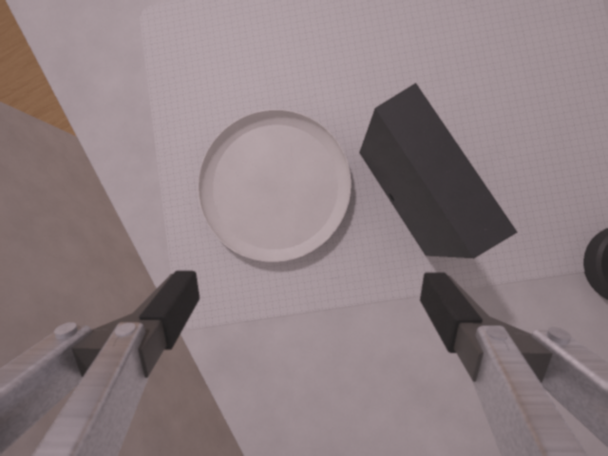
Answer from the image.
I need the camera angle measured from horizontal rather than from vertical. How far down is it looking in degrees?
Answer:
Around 85°
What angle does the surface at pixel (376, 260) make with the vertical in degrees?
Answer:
Around 90°
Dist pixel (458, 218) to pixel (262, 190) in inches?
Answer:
Around 8.7 in
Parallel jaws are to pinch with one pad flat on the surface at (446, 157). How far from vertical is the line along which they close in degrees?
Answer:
Around 0°
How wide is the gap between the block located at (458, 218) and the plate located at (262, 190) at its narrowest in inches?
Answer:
Around 0.8 in
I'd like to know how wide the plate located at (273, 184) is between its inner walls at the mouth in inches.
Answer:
Around 7.1 in
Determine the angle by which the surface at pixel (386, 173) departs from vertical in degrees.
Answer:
Around 0°
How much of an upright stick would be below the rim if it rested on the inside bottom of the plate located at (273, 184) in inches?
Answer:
Around 0.5 in
